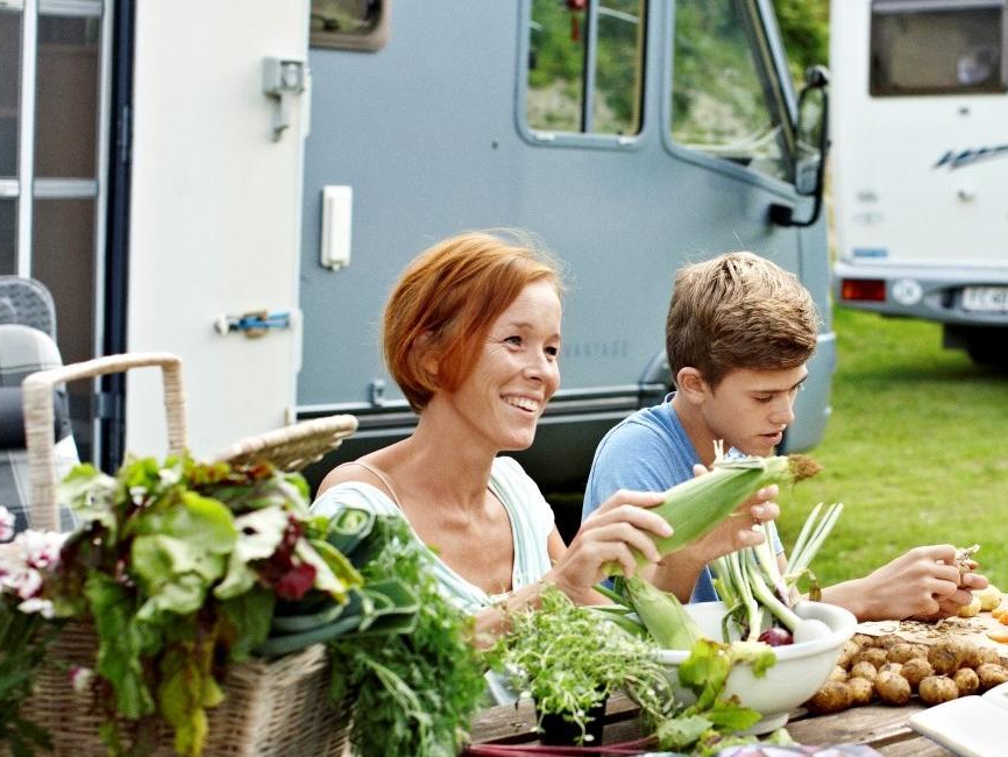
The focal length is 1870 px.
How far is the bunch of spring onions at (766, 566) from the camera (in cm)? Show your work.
Edge pixels: (818, 503), (817, 640)
Physical size: about 16.5 cm
Apparent size = sqrt((818 - 817)^2 + (640 - 503)^2) = 137 px
Depth = focal length * physical size / apparent size = 1870 * 16.5 / 137 = 225.2 cm
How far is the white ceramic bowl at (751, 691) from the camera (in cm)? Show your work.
Edge pixels: (656, 651), (845, 648)
Physical size: about 20.9 cm
Apparent size = sqrt((845 - 656)^2 + (651 - 648)^2) = 189 px
Depth = focal length * physical size / apparent size = 1870 * 20.9 / 189 = 206.8 cm
